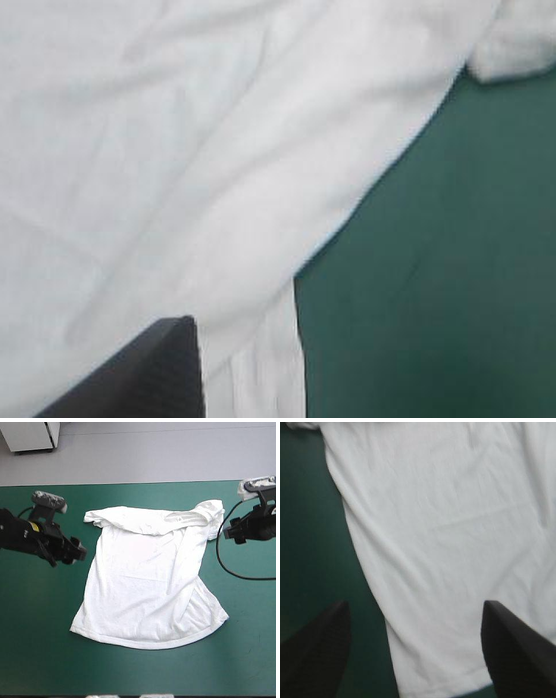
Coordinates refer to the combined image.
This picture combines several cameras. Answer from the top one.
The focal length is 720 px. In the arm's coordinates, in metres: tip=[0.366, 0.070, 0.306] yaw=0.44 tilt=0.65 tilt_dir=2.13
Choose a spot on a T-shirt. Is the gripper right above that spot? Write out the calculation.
T-shirt: pixel (124, 119)
Where the gripper would land: (413, 379)
Gap right in the picture ≈ -0.152 m
Gap up in the picture ≈ 0.129 m
Picture right, in the arm's axes = (cos(yaw), sin(yaw)) = (cos(0.44), sin(0.44)) = (0.905, 0.426)
Picture up, in the arm's axes = (-sin(yaw), cos(yaw)) = (-0.426, 0.905)
Move = gap right × picture right + gap up × picture up = -0.152 × (0.905, 0.426) + 0.129 × (-0.426, 0.905) = (-0.193, 0.052) m
Target = tip + move = (0.366, 0.070) + (-0.193, 0.052) = (0.173, 0.122) m
Distance to move = √((-0.193)² + 0.052²) = 0.200 m
Lined up (within 0.02 m)? 0.200 ≥ 0.02, so no
